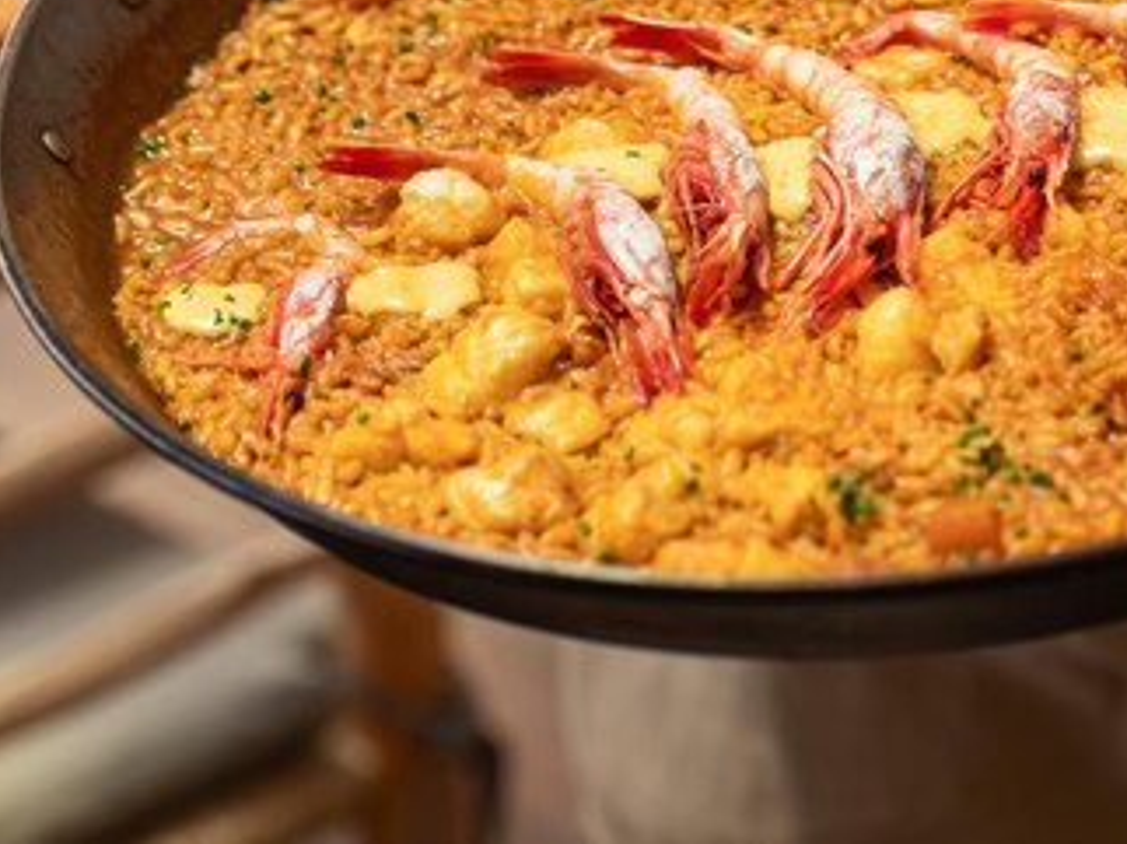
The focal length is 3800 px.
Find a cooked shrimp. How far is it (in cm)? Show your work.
Location: (582, 246)
Edges: (330, 145), (691, 358)
Size in the image = sqrt((691 - 330)^2 + (358 - 145)^2) = 419 px
Real size ≈ 11.3 cm
Depth = focal length * real size / size in the image = 3800 * 11.3 / 419 = 102.5 cm
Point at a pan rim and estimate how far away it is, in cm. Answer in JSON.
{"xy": [946, 576], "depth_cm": 87.7}
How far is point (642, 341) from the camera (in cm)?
100.8
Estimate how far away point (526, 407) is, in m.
1.005
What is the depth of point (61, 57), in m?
1.092
